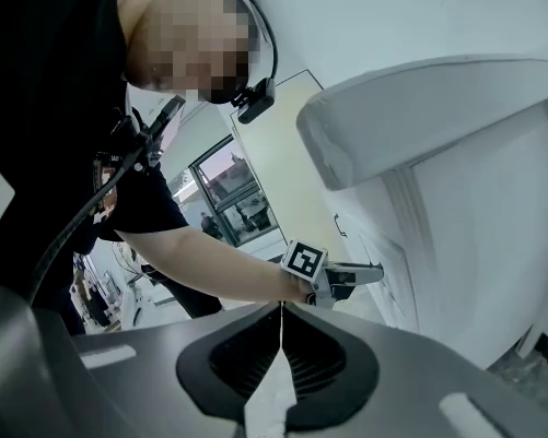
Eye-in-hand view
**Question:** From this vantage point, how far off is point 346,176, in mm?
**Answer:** 74 millimetres

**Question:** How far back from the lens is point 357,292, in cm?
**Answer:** 94.3 centimetres

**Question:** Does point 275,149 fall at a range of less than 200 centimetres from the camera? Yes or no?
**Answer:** yes

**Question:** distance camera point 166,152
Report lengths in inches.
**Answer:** 94.6 inches

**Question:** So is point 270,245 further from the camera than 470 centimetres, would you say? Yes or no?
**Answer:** no

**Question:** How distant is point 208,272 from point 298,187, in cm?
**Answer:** 114.1 centimetres

